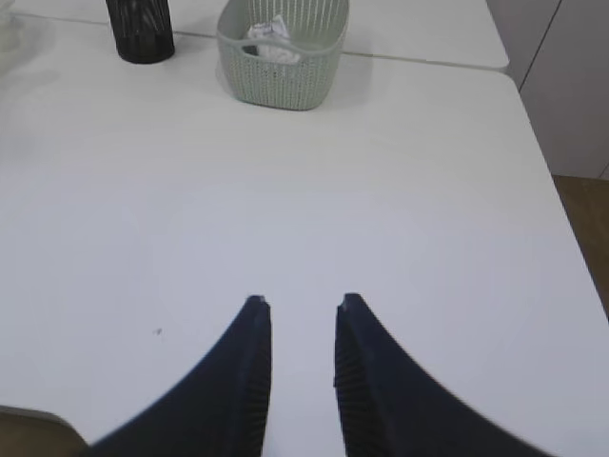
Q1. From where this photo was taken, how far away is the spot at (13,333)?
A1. 37 cm

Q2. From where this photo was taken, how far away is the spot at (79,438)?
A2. 33 cm

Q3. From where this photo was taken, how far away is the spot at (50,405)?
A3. 34 cm

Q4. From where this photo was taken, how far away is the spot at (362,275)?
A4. 43 cm

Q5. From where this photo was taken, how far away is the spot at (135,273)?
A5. 42 cm

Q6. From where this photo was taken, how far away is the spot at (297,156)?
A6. 55 cm

